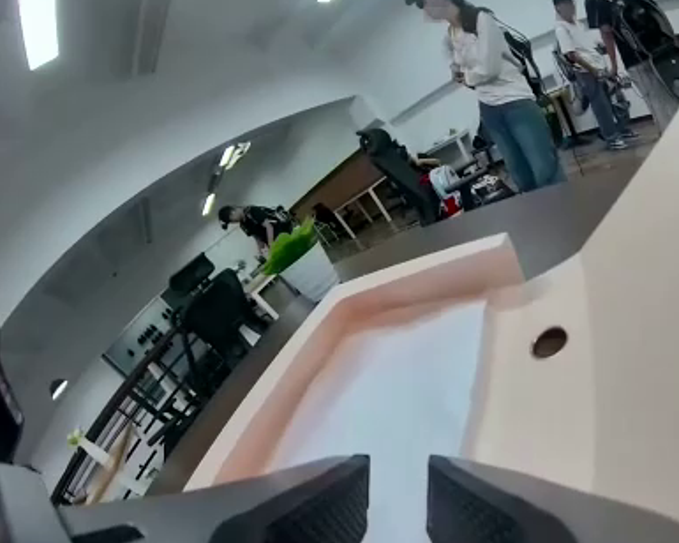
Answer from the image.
1. How far into the scene is the sheet at pixel column 394, row 402, counting from the camera?
a) 0.2m
b) 0.1m
a
2. What's the range from the camera to point column 558, row 200?
a) 0.3m
b) 0.5m
c) 0.9m
a
3. Find the depth of point column 394, row 180.
a) 0.7m
b) 1.4m
b
4. From this vantage point, how far off is point column 616, row 138?
a) 3.6m
b) 1.8m
c) 1.3m
d) 2.6m
b
5. how far away is point column 351, row 175 from the camera in this shot
a) 21.7m
b) 10.9m
c) 5.5m
c
